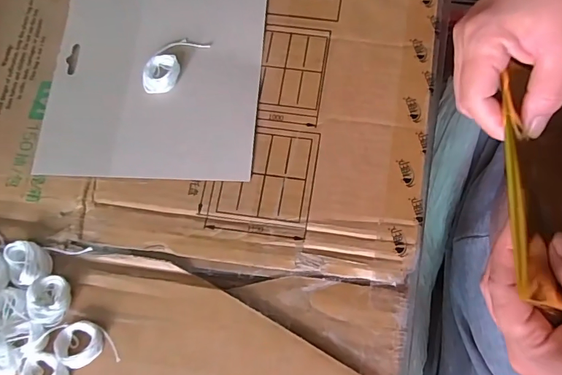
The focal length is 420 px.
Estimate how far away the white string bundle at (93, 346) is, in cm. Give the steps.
Opposite edges: (52, 348), (116, 348)
Physical size ≈ 4.3 cm
Apparent size = 116 - 52 = 64 px
Distance from the camera = focal length × physical size / apparent size = 420 × 4.3 / 64 = 28.2 cm
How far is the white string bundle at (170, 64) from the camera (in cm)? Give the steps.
Opposite edges: (196, 42), (147, 94)
Physical size ≈ 5.6 cm
Apparent size = √((196 - 147)² + (94 - 42)²) = 71 px
Distance from the camera = focal length × physical size / apparent size = 420 × 5.6 / 71 = 33.1 cm
